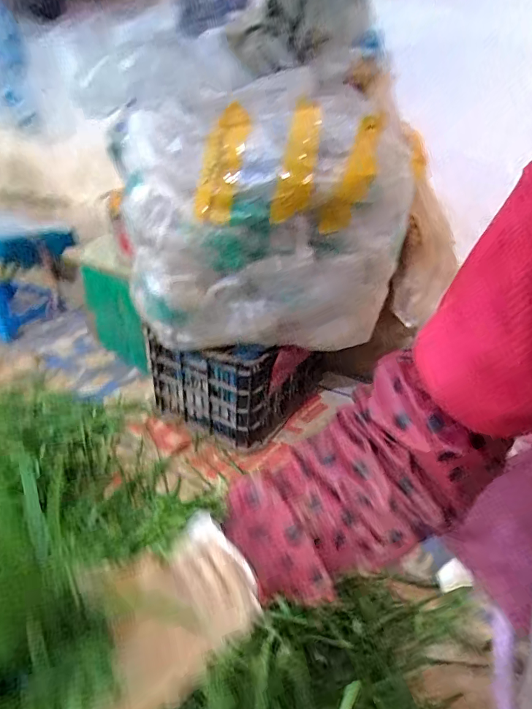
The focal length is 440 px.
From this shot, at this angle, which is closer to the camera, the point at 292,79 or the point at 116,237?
the point at 292,79

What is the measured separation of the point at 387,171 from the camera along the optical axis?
2.353 ft

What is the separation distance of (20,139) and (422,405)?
1390 mm

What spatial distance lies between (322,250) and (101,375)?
2.395ft

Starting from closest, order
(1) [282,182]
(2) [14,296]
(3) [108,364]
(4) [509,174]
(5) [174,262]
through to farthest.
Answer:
(1) [282,182] < (5) [174,262] < (4) [509,174] < (3) [108,364] < (2) [14,296]

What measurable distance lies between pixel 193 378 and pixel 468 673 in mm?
687

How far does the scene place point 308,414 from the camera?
1111 millimetres

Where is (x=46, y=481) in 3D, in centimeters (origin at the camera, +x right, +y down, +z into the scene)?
(-41.5, 24.0, 83.7)

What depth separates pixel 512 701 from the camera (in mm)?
586

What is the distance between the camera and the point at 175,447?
97.5 centimetres

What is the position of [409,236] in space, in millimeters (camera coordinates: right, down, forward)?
(320, -263, 988)

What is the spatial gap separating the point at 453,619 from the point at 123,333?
0.98 m

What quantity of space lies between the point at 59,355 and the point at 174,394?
43.7 cm

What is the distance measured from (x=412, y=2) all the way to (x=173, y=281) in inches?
26.14

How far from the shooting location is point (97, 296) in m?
1.20

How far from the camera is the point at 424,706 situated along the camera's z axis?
23.95 inches

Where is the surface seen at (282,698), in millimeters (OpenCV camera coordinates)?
(20, 406, 522)

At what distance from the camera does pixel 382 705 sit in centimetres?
58.4

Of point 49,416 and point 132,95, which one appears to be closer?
point 132,95

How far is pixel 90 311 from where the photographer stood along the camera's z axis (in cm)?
125.2

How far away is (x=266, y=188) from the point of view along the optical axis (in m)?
0.65

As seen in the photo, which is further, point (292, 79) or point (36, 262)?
point (36, 262)

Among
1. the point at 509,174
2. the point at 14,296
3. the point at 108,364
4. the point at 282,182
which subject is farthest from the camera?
the point at 14,296
